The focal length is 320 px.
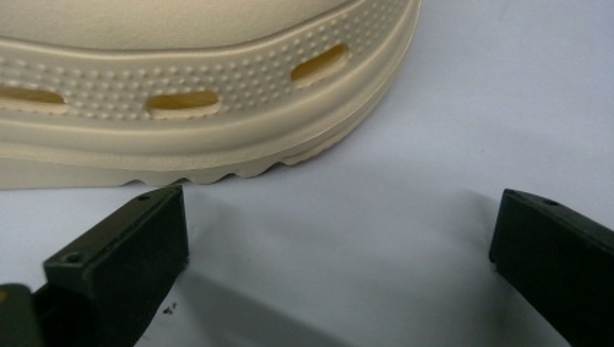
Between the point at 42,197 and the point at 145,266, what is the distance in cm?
8.0

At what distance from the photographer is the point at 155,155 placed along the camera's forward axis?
0.087m

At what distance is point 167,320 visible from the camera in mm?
99

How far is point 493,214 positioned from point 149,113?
114 millimetres

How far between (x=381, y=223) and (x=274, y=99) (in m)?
0.058

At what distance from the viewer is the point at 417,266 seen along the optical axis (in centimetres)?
10.4

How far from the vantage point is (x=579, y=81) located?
0.132 meters

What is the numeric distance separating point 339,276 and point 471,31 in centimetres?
12.7

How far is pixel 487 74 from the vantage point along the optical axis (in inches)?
5.30

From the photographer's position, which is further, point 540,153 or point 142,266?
point 540,153

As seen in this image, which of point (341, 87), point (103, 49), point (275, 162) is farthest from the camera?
point (275, 162)

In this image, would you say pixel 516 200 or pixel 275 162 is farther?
pixel 275 162

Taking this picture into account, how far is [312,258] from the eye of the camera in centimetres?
10.6

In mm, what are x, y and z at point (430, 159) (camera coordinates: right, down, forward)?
(47, -5, 120)

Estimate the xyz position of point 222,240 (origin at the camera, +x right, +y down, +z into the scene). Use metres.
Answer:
(-0.029, 0.023, 0.109)

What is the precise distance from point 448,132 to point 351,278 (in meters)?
0.069

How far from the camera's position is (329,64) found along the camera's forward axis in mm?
85

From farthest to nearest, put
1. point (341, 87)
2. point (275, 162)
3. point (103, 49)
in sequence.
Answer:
point (275, 162)
point (341, 87)
point (103, 49)

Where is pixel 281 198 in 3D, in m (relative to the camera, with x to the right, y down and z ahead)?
(-0.009, 0.009, 0.114)

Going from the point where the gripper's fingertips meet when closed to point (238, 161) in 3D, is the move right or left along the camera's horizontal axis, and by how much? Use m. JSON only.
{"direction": "left", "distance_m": 0.030}

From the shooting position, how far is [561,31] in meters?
0.144

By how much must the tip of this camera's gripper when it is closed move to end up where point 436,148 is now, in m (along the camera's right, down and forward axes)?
(0.041, -0.016, 0.009)

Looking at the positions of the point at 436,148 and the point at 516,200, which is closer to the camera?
the point at 516,200

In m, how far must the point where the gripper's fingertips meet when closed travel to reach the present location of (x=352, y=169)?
0.013

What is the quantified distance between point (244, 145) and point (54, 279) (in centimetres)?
5.3

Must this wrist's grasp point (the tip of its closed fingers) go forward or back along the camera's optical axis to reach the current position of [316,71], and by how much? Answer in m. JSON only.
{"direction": "back", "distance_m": 0.028}

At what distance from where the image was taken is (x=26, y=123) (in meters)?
0.075
